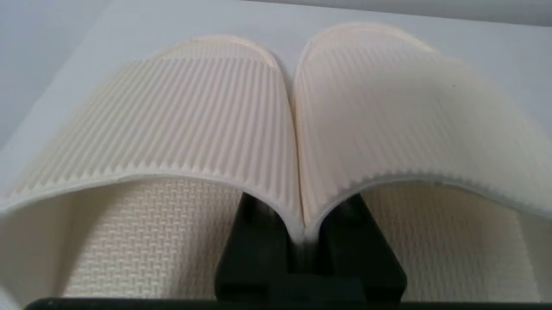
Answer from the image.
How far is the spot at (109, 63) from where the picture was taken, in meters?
~0.174 meters.
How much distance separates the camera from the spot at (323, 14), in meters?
~0.198 meters.
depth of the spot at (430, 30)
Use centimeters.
~19.8 centimeters.
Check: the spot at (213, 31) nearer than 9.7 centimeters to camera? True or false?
False.
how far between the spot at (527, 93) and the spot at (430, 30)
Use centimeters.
~7.3 centimeters.
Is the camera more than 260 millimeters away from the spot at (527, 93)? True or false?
False.
